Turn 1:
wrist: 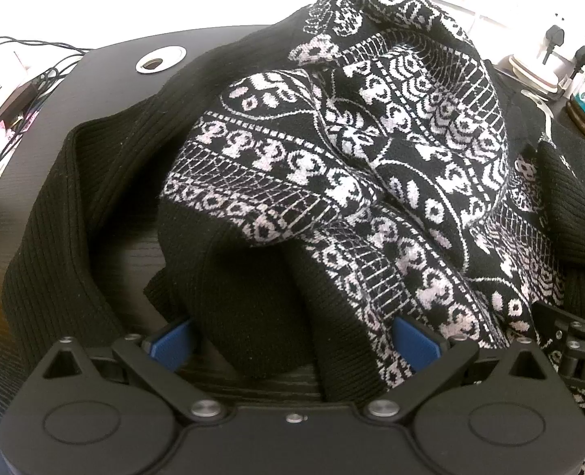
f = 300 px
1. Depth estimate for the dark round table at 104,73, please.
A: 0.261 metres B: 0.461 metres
A
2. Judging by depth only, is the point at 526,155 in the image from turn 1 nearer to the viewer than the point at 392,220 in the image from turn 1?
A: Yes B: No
B
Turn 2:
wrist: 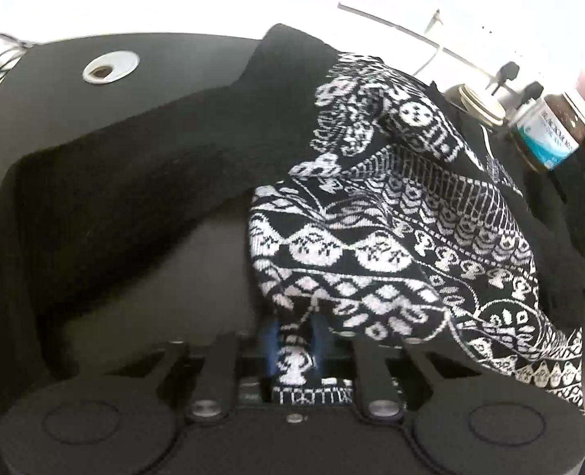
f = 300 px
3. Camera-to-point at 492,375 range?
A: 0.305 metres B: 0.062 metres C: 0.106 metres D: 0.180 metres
B
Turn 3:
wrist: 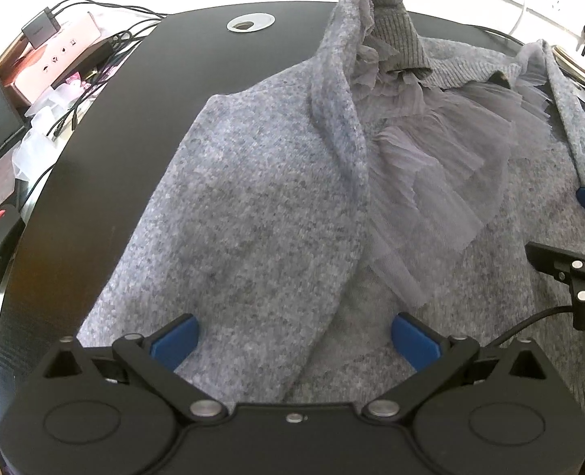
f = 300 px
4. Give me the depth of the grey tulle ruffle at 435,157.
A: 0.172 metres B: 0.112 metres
A
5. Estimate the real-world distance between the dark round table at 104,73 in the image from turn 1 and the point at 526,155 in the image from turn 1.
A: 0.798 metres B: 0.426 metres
B
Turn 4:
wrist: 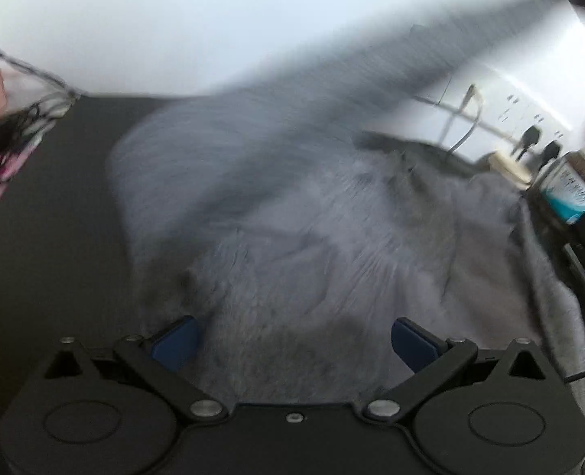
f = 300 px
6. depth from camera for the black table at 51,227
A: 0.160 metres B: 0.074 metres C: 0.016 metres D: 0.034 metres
A
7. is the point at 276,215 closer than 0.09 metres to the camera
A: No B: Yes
A
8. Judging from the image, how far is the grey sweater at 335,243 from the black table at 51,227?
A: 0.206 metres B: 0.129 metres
A
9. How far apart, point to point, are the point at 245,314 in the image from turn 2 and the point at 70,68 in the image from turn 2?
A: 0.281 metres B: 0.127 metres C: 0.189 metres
A
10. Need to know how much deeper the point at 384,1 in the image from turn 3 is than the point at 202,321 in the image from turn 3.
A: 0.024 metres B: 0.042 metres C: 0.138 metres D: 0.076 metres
A
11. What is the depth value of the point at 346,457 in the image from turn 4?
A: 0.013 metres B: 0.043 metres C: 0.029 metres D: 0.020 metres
B
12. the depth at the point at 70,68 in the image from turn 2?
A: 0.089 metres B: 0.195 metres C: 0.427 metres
B
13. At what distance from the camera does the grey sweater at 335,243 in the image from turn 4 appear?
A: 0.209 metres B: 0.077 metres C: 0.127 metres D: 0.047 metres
A
